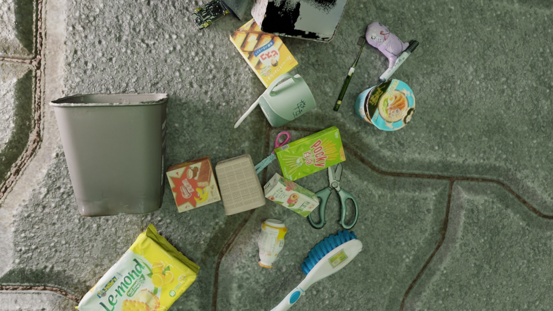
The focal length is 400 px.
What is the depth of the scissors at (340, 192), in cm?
95.8
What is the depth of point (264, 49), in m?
0.86
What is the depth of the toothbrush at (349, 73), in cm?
93.4
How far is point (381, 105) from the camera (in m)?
0.84
